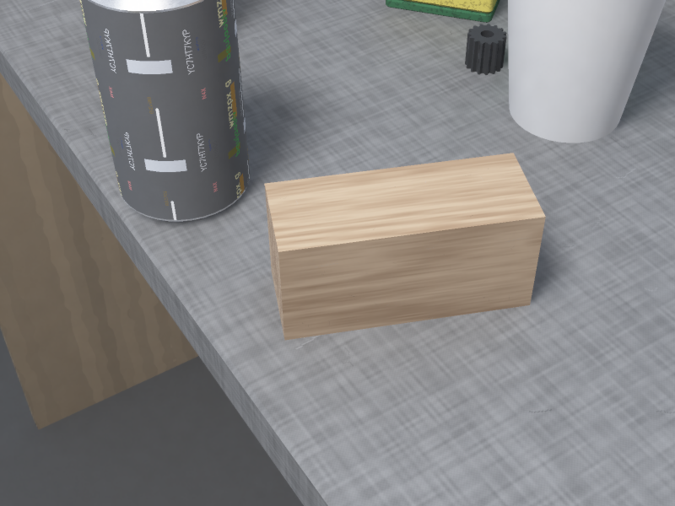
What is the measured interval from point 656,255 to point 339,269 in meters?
0.160

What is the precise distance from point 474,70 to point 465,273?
0.642 ft

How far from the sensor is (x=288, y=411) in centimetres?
40.3

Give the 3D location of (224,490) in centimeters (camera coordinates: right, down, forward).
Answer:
(-16.3, 34.2, 143.8)

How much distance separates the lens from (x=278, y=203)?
16.39 inches

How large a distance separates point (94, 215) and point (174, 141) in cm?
91.8

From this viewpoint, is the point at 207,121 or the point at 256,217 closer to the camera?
the point at 207,121

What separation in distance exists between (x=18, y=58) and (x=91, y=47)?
183 millimetres

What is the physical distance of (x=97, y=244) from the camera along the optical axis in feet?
4.477

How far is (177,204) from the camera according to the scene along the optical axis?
0.474m

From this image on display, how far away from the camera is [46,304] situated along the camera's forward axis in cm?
138.0

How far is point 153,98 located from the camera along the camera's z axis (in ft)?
1.420

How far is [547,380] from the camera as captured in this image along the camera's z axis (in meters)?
0.414

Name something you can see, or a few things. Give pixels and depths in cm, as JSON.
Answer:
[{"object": "gear", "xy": [485, 49], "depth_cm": 56.8}]

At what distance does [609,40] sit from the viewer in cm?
47.9

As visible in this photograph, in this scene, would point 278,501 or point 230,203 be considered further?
point 278,501

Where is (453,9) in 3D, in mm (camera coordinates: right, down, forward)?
(72, -151, 621)

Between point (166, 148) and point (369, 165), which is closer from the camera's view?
point (166, 148)
